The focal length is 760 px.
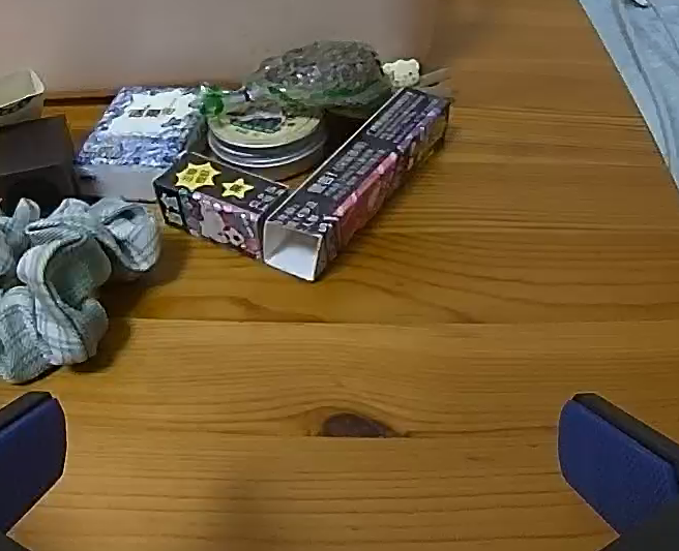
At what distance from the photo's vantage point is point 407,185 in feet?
1.09

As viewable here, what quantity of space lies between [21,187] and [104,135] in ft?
0.15

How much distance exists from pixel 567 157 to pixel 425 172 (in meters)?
0.07

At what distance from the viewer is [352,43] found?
13.15 inches

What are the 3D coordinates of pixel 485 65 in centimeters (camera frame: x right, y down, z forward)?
(8.1, -11.4, 40.9)

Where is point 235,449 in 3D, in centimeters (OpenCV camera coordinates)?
(-3.2, 5.5, 23.8)

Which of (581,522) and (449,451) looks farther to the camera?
(449,451)

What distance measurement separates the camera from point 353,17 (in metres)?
0.35

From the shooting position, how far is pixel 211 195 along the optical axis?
0.954 feet

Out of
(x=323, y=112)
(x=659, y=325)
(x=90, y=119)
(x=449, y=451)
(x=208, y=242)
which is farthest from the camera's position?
(x=90, y=119)

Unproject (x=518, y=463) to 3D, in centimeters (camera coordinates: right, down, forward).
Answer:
(5.6, 5.9, 23.3)

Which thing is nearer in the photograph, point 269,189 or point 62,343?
point 62,343

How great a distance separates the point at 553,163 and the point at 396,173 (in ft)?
0.27

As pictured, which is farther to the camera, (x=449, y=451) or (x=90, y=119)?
(x=90, y=119)

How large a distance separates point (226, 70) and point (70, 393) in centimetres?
18.4

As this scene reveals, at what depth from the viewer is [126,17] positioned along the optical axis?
339mm

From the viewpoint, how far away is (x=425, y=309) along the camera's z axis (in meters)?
0.28

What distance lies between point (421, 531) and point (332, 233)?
0.374 feet

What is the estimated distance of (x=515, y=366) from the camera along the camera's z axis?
0.26m

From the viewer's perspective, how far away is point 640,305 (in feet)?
0.92

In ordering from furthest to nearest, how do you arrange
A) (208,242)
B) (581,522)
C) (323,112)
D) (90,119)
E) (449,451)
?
(90,119), (323,112), (208,242), (449,451), (581,522)

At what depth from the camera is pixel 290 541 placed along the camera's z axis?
0.22 metres

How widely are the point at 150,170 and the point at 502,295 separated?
150 millimetres
